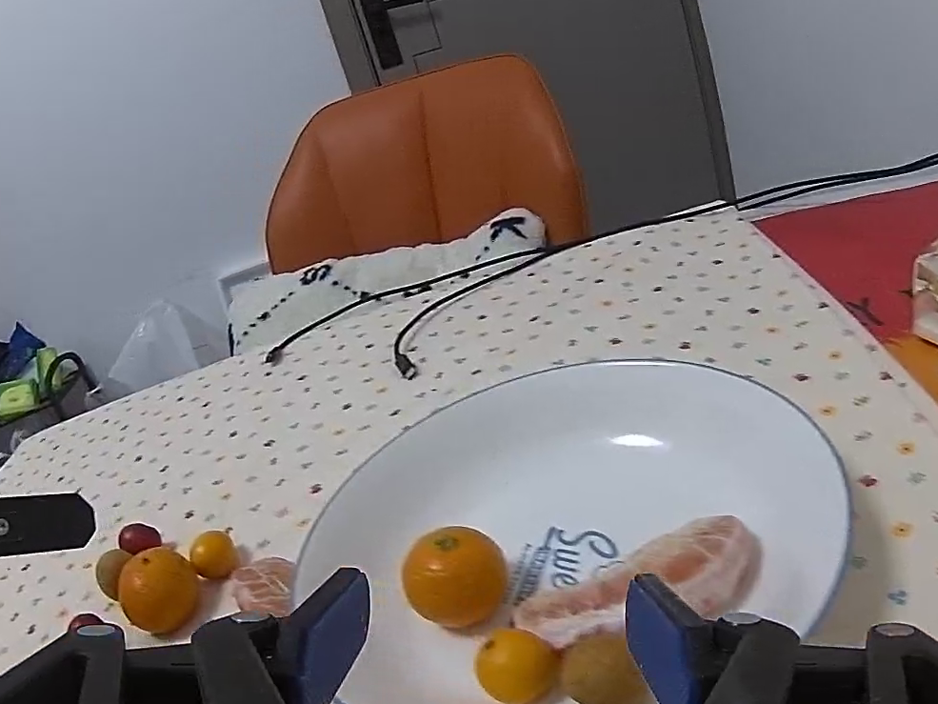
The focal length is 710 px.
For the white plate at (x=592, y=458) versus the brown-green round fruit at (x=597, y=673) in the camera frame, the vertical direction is up.
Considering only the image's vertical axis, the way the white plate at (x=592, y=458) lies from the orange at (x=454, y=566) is up.
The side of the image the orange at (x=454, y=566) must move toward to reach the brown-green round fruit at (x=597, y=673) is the right.
